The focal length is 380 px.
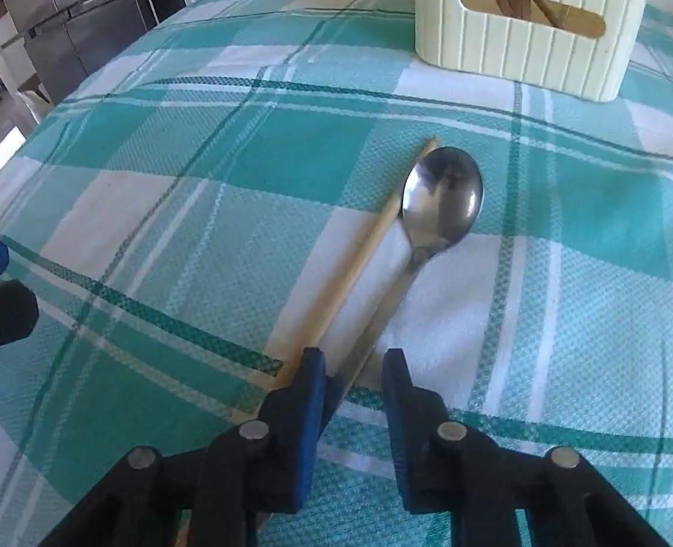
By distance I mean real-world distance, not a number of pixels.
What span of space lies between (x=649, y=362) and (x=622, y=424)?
3.0 cm

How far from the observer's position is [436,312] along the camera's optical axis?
133mm

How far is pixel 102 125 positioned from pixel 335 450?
0.298m

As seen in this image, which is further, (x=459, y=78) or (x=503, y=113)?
(x=459, y=78)

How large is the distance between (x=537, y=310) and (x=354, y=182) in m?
0.101

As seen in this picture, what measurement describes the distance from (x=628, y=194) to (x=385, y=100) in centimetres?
15.2

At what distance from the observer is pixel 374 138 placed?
0.624 feet

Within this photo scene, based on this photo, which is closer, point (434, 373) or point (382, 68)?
point (434, 373)

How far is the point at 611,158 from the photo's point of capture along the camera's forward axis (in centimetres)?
16.5

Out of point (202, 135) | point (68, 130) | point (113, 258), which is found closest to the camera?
point (113, 258)

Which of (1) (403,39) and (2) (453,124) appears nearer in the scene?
(2) (453,124)

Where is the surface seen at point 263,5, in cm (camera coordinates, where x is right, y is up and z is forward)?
(-9.2, 31.8, 35.7)

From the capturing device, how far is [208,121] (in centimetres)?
22.2

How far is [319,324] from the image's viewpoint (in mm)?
137

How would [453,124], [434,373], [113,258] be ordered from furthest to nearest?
[453,124], [113,258], [434,373]

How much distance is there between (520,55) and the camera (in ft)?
0.637

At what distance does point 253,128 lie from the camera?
0.687ft

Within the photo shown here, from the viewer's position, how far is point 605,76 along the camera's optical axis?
0.177 meters

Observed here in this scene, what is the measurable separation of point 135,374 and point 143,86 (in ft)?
0.871

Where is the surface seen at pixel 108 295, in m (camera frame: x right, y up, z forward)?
(-0.111, -0.012, 0.157)

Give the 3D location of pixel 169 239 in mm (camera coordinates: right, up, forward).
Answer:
(-82, 16, 171)

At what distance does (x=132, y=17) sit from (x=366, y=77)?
878 mm

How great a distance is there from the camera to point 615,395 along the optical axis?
10.5cm
